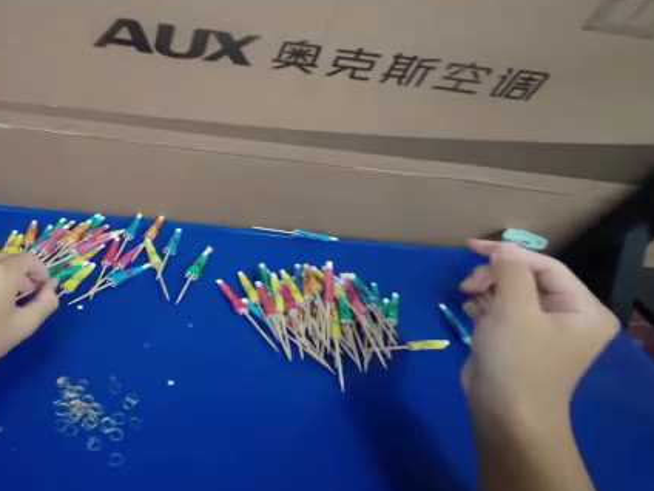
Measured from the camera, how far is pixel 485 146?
0.55 metres

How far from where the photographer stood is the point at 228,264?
1.702ft

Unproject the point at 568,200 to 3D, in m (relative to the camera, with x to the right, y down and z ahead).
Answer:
(0.243, -0.073, 0.641)

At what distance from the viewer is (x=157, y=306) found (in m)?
0.45

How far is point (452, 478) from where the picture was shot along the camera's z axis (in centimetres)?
43.3

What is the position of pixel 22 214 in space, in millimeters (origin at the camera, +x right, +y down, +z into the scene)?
(-319, -32, 472)

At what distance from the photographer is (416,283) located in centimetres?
59.8

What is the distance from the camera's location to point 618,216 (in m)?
0.69

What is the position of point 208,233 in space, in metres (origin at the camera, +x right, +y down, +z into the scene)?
(-0.127, -0.013, 0.549)

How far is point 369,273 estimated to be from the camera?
1.928 feet

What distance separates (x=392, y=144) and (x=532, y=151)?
13.6 centimetres

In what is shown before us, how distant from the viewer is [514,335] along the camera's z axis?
36.9 centimetres

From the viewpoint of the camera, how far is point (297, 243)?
23.32 inches

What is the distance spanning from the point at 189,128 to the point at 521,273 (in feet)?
0.99
